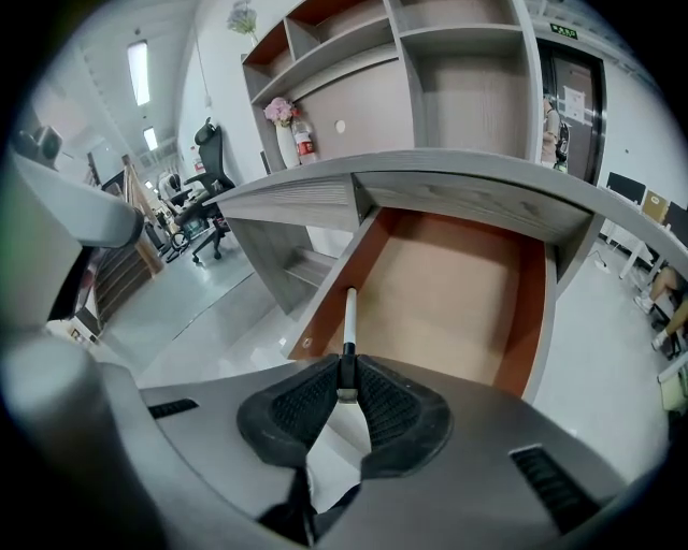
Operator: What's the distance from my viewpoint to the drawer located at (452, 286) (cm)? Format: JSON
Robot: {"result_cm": 15.9}
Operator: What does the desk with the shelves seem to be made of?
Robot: Wood or wood-effect board
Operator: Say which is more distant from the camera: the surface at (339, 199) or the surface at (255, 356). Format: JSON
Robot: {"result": "surface at (255, 356)"}
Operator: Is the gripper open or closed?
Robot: The gripper is closed, with its fingertips together.
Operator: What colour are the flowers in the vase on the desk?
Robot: The flowers are pink.
